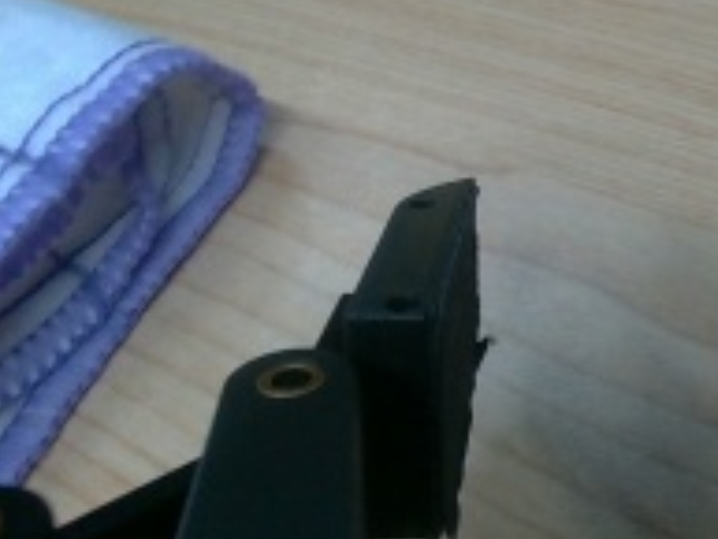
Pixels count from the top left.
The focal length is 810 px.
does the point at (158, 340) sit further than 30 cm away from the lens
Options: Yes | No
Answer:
No
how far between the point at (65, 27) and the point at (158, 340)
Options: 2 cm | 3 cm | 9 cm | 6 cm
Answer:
6 cm
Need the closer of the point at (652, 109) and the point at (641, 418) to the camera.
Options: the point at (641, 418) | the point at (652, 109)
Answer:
the point at (641, 418)
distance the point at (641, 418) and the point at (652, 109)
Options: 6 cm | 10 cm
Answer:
6 cm
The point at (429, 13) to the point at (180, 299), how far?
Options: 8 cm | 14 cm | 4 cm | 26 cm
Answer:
8 cm
